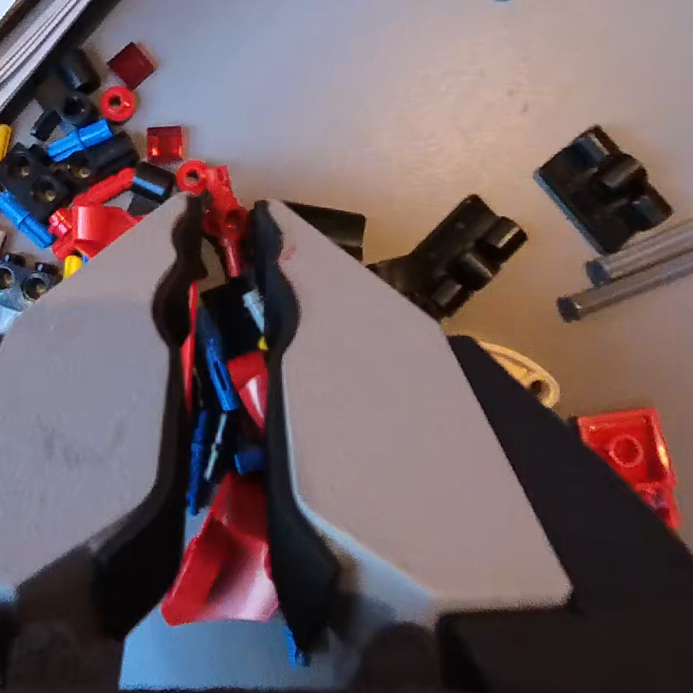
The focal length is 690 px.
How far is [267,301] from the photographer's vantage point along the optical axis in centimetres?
11.1

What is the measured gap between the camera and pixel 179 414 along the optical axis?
0.275 feet

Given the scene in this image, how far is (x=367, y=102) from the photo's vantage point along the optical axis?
0.499ft

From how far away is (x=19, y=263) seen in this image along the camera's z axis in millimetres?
142

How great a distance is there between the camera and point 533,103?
15.6cm

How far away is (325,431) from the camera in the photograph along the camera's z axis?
3.27 inches

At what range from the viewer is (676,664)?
0.224 ft

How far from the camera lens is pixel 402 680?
2.45 inches
